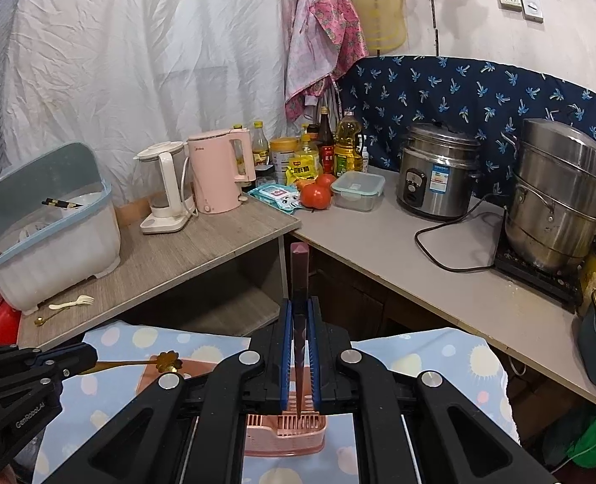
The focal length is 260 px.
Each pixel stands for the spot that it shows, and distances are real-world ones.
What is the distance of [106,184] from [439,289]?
0.791 meters

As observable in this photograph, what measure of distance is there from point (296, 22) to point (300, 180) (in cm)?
70.0

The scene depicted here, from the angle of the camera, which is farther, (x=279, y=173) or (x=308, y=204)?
(x=279, y=173)

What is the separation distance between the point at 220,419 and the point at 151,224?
0.726 m

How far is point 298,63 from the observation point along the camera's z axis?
0.873 metres

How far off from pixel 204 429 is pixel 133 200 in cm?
85.7

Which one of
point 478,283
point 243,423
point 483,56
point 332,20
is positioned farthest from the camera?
point 332,20

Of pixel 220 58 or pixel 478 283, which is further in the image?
pixel 220 58

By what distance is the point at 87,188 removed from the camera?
0.532m

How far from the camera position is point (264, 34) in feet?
2.444

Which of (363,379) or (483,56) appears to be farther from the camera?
(483,56)

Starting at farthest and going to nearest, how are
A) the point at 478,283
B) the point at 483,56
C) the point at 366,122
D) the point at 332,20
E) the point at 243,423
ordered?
the point at 366,122 → the point at 332,20 → the point at 483,56 → the point at 478,283 → the point at 243,423

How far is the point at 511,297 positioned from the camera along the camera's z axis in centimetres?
40.9

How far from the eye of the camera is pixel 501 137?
631 mm

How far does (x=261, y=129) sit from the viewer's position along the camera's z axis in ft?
2.982

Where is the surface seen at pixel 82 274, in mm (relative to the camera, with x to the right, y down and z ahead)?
(-492, 73, 441)

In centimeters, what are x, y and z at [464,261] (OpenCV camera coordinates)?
(39.9, 4.6, 53.0)

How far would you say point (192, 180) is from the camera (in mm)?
699

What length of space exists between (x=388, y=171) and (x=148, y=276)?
103.0 cm

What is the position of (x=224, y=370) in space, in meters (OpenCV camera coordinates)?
(-0.021, 0.036, 0.065)

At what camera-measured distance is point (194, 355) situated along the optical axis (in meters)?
0.379

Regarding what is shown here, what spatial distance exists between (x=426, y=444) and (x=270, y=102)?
1.044 m

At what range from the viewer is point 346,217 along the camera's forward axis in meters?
0.734
